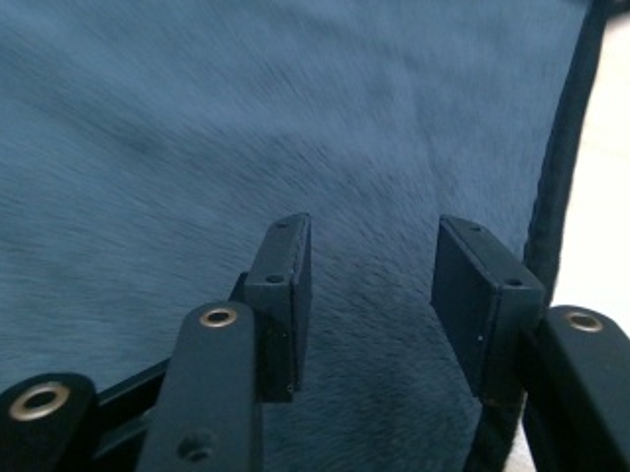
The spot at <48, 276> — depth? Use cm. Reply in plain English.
The spot at <48, 276> is at a depth of 12.8 centimeters.
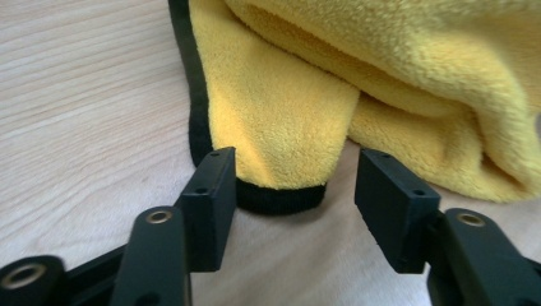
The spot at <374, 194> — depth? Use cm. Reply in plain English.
The spot at <374, 194> is at a depth of 8.5 centimeters.
